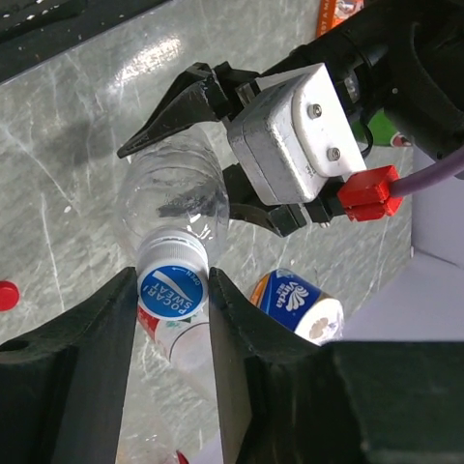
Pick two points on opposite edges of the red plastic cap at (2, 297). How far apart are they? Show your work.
Actual span ≈ 3.1 cm
Edge pixels: (2, 281), (2, 310)
Span in the image = 310 - 281 = 29 px
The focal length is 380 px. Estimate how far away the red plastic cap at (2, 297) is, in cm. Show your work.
Depth = focal length * actual span / span in the image = 380 * 3.1 / 29 = 40.6 cm
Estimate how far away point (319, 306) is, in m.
0.552
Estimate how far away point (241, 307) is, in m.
0.099
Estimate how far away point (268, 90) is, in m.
0.172
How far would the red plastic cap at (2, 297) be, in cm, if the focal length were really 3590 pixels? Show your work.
Depth = focal length * actual span / span in the image = 3590 * 3.1 / 29 = 383.8 cm
